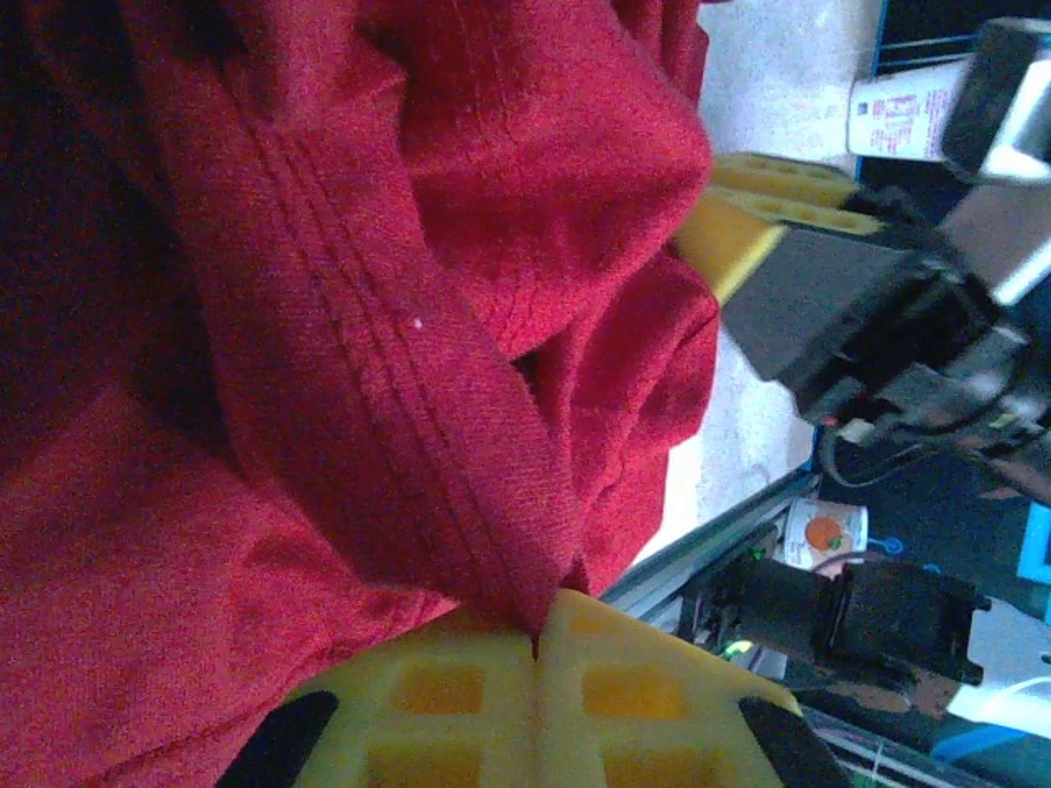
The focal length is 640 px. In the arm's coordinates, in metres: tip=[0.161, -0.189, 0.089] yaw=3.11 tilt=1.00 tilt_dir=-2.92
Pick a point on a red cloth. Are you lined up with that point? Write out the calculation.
Red cloth: at (358, 348)
Where the gripper would land, going straight down: (273, 518)
Gap right in the image ≈ -0.017 m, ignoring height (the point only appears right of the landing spot because of the viewpoint)
Gap up in the image ≈ 0.042 m
Image right, in the arm's axes = (cos(yaw), sin(yaw)) = (cos(3.11), sin(3.11)) = (-1.000, 0.032)
Image up, in the arm's axes = (-sin(yaw), cos(yaw)) = (-0.032, -1.000)
Move = gap right · image right + gap up · image up = -0.017 · (-1.000, 0.032) + 0.042 · (-0.032, -1.000) = (0.016, -0.043) m
Target = tip + move = (0.161, -0.189) + (0.016, -0.043) = (0.177, -0.232) m
Distance to move = √(0.016² + (-0.043)²) = 0.046 m
Lined up (within 0.02 m)? 0.046 ≥ 0.02, so no
